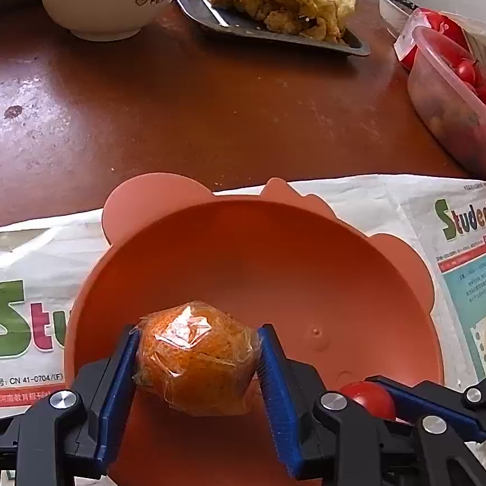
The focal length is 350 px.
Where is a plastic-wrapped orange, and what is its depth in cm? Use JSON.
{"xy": [198, 356], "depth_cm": 9.5}
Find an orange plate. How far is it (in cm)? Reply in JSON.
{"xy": [345, 297], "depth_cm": 15.4}
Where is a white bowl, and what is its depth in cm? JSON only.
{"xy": [101, 15], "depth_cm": 19.7}
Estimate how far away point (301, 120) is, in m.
0.23
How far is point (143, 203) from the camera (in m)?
0.14
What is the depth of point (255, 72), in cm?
24.7
